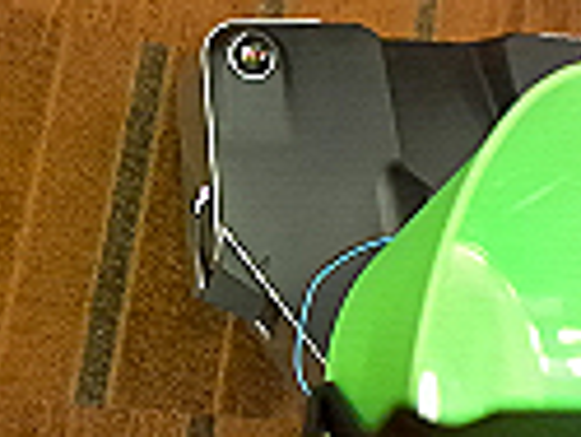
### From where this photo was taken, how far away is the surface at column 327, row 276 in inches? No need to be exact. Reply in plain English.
Somewhere near 17 in.

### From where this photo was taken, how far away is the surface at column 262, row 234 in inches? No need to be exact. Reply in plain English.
Somewhere near 17 in.

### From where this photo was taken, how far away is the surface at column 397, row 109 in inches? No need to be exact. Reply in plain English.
Somewhere near 21 in.

